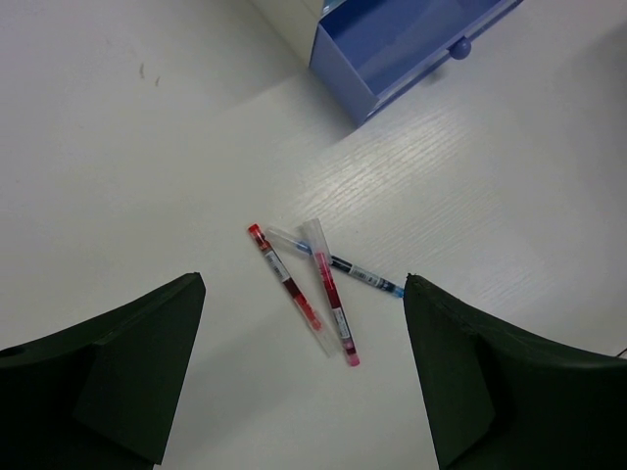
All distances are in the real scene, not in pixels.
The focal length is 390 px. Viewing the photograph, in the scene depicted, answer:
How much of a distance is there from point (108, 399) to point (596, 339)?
45.8 centimetres

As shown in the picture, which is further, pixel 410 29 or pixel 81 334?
pixel 410 29

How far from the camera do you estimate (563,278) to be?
0.389 metres

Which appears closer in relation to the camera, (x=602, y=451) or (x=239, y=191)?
(x=602, y=451)

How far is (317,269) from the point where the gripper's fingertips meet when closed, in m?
0.210

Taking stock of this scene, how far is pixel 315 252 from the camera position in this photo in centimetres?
34.5

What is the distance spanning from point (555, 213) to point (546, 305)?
0.307ft

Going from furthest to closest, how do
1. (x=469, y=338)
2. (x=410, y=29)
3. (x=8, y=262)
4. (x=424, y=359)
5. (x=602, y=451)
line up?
(x=410, y=29)
(x=8, y=262)
(x=424, y=359)
(x=469, y=338)
(x=602, y=451)

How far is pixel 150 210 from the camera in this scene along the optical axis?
343 mm

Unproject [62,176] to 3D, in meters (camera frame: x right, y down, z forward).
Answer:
(-0.225, -0.052, 0.335)

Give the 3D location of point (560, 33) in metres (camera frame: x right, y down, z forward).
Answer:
(0.255, -0.211, 0.398)

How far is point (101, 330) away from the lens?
0.292 ft

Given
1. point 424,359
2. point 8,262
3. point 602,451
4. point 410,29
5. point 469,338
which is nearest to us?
point 602,451

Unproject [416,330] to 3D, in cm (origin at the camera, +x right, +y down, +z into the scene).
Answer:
(3.4, 3.3, 13.2)

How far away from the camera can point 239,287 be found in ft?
1.148

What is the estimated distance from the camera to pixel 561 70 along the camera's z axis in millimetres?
397

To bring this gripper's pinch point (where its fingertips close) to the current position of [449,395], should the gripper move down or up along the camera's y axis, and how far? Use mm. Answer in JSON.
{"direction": "down", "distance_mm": 23}

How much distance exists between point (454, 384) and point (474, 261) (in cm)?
30.6

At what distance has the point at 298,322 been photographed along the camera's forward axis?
355mm

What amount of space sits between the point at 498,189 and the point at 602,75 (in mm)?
173

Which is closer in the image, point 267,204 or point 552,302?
point 267,204

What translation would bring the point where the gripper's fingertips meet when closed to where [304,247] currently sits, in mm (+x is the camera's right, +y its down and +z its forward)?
(-5, -8, 201)

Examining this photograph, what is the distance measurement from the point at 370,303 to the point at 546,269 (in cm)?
18.6

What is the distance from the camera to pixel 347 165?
36.6cm

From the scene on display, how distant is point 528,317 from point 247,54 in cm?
37.6

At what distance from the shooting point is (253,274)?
352 mm

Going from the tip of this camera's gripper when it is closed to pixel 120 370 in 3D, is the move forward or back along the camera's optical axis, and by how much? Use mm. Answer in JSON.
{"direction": "back", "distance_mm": 60}
